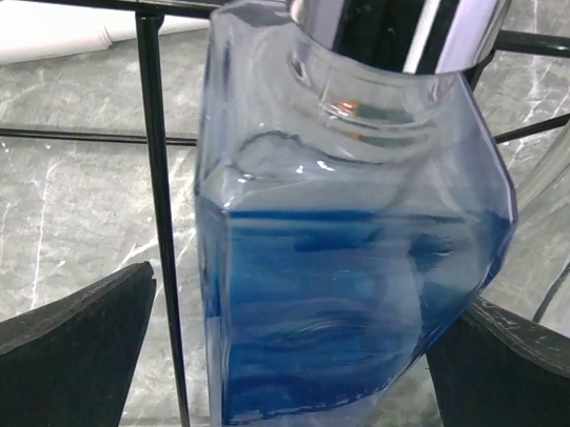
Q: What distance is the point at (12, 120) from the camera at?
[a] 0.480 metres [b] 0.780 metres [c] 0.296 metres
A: [c]
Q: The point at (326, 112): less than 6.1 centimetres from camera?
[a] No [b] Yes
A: [a]
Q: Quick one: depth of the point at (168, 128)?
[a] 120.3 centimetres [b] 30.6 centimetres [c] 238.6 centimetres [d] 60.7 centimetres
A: [b]
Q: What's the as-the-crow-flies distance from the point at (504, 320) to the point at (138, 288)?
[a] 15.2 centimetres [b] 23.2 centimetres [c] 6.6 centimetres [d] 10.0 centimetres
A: [d]
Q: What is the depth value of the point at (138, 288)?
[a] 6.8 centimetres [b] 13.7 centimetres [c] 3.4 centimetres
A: [b]
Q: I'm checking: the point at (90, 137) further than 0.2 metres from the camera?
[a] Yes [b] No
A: [a]
